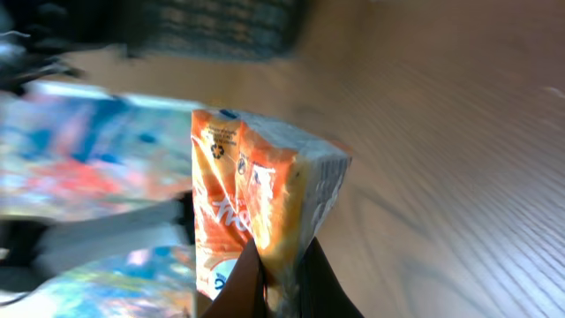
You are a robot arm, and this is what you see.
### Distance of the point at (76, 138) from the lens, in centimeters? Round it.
Close to 94 cm.

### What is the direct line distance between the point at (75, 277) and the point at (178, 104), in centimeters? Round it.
Looks like 101 cm.

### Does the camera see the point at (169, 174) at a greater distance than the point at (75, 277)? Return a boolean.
false

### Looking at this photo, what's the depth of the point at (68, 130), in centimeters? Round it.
It's roughly 92 cm from the lens.

